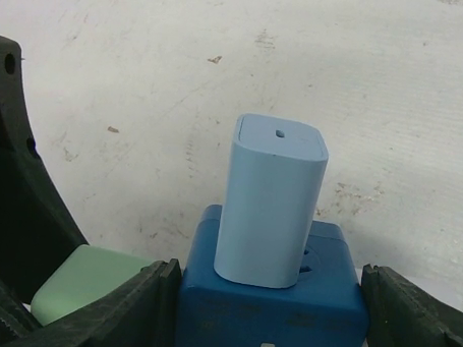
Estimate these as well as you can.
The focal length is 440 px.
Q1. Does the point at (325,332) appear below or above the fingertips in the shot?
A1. below

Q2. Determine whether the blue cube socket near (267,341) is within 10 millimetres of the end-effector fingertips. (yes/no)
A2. no

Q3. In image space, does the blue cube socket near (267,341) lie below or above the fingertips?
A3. below

